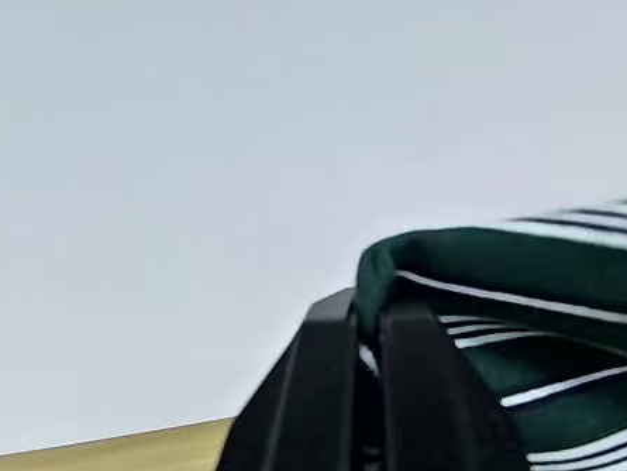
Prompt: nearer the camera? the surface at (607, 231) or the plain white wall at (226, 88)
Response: The surface at (607, 231)

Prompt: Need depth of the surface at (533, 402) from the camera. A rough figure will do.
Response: 0.09 m

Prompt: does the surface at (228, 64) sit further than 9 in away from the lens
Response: Yep

